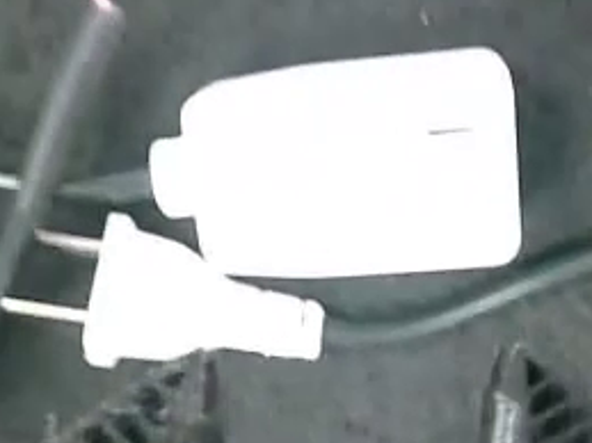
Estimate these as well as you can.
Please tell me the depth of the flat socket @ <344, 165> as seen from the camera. Somewhere near 15.1 centimeters.
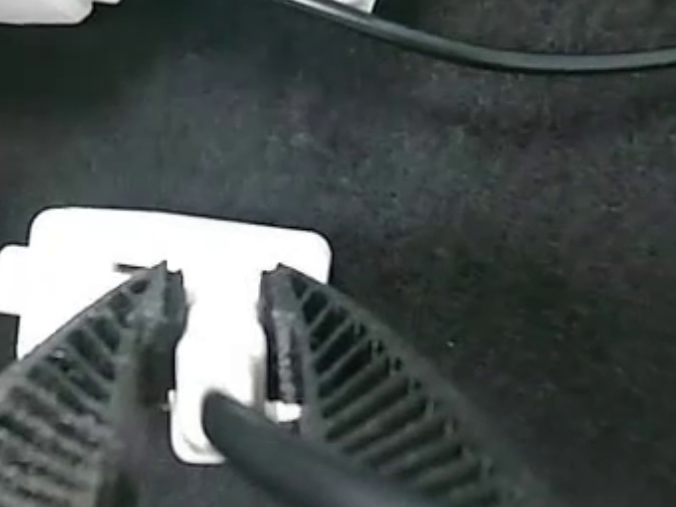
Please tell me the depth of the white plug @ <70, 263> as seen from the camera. Somewhere near 14.7 centimeters.
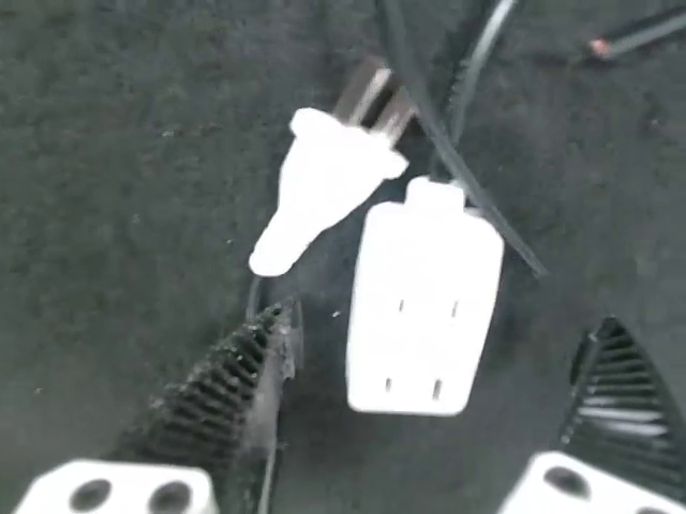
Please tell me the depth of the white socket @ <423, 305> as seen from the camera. Somewhere near 11.0 centimeters.
